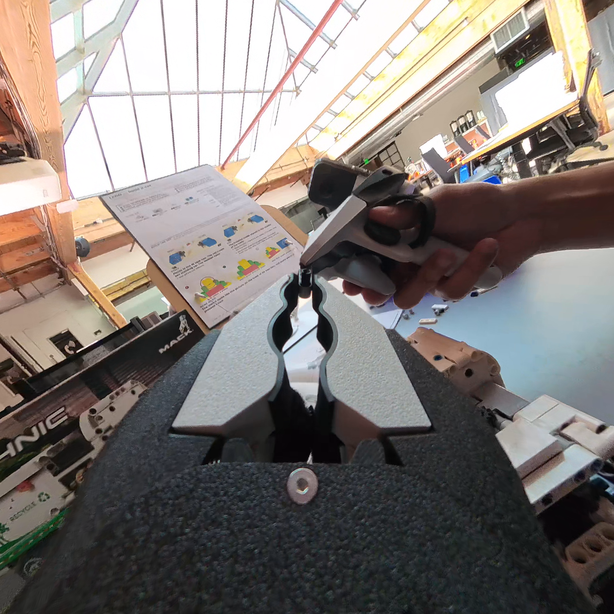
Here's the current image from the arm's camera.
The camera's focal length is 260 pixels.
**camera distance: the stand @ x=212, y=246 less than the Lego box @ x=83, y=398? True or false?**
False

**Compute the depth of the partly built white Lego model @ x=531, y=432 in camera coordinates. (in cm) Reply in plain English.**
11.5 cm or so.

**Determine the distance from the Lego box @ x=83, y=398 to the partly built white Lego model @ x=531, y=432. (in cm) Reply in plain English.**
Just about 40.6 cm.

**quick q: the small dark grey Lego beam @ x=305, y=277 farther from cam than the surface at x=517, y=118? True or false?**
False

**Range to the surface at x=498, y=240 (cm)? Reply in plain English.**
Estimated at 20.1 cm.

